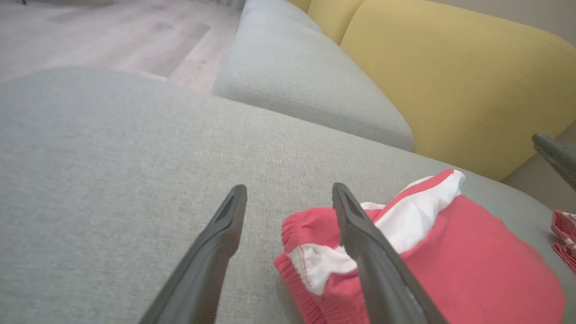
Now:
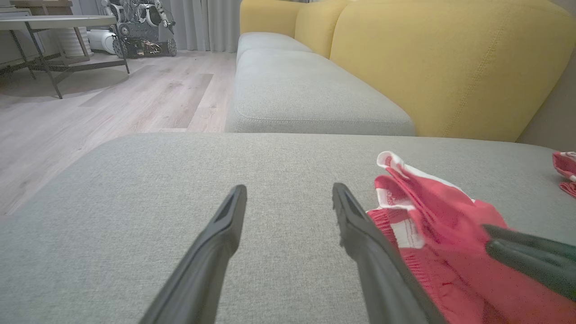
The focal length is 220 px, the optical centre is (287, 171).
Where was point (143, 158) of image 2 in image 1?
[94, 101]
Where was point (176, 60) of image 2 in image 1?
[173, 0]
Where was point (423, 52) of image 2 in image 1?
[442, 67]
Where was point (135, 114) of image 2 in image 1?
[110, 46]
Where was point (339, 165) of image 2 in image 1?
[345, 172]
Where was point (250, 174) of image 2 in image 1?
[236, 159]
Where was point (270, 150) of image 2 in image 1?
[265, 133]
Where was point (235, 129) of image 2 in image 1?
[224, 94]
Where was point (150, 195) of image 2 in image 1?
[88, 159]
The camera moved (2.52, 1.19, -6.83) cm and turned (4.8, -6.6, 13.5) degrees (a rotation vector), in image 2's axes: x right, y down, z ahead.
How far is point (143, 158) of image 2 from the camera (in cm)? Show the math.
In image 1: (94, 101)
Lens distortion: too large to triangulate
Estimated depth ≈ 32.4 cm
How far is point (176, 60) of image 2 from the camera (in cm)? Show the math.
In image 1: (173, 0)
Lens distortion: too large to triangulate
Estimated depth ≈ 255.9 cm
